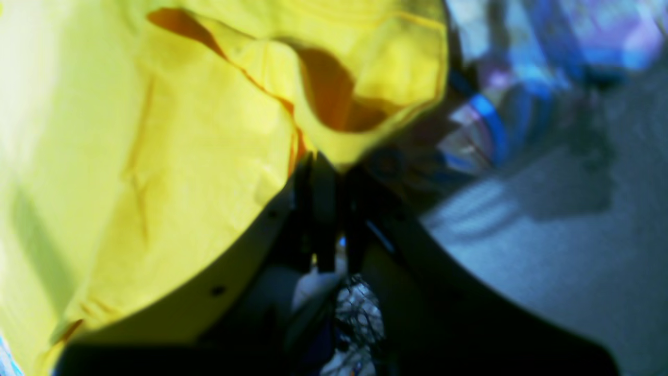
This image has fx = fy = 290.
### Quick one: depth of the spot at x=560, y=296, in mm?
Its depth is about 107 mm.

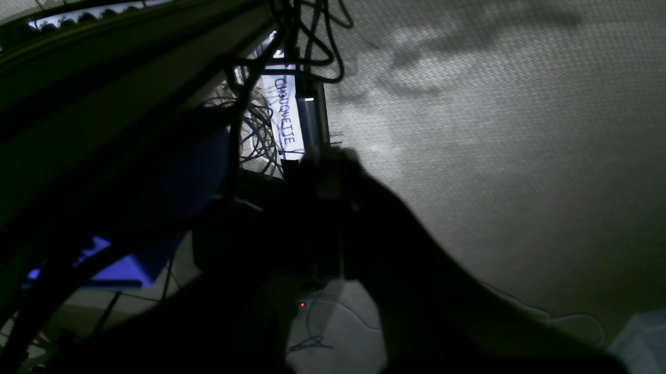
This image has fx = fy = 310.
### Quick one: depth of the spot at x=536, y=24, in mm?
Its depth is about 596 mm.

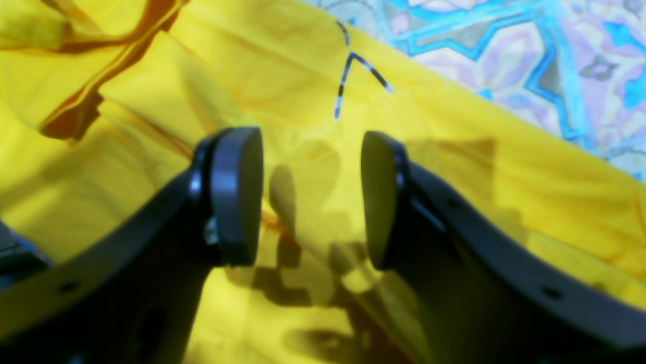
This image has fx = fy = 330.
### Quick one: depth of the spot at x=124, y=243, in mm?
Its depth is about 64 mm.

